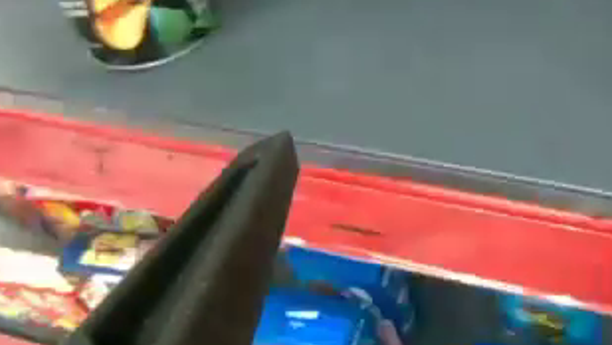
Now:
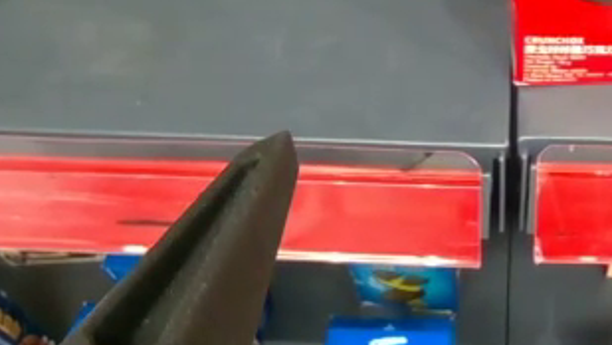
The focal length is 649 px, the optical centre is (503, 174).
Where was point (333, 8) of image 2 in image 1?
[540, 54]
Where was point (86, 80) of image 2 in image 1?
[322, 96]
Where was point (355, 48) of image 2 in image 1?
[557, 94]
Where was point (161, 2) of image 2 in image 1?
[389, 34]
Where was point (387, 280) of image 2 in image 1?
[533, 314]
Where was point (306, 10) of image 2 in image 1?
[515, 54]
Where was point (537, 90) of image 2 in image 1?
out of view
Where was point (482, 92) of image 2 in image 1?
out of view
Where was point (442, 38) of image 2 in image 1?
out of view
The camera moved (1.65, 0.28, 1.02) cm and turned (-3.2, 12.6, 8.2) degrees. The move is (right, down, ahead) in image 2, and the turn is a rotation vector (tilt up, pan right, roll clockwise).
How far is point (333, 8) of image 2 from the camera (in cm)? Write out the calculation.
Match in image 1: (540, 54)
Lens distortion: small
Corrected for the turn = (540, 54) rotated by (3.2, -12.6, -8.2) degrees = (376, 20)
Parallax in x = 376 − 333 = 43 px
Pixels from centre = 376 − 503 = -127 px
Depth = (focal length × move right − pixels from centre × move ahead) ÷ parallax = (649 × 1.65 − (-127) × 1.02) ÷ 43 = (1070.85 − (-129.54)) ÷ 43 = 1200.39 ÷ 43 = 27.9 cm
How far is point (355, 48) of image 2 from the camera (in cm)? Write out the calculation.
Match in image 1: (557, 94)
Lens distortion: small
Corrected for the turn = (557, 94) rotated by (3.2, -12.6, -8.2) degrees = (399, 59)
Parallax in x = 399 − 355 = 44 px
Pixels from centre = 399 − 503 = -104 px
Depth = (focal length × move right − pixels from centre × move ahead) ÷ parallax = (649 × 1.65 − (-104) × 1.02) ÷ 44 = (1070.85 − (-106.08)) ÷ 44 = 1176.93 ÷ 44 = 26.7 cm
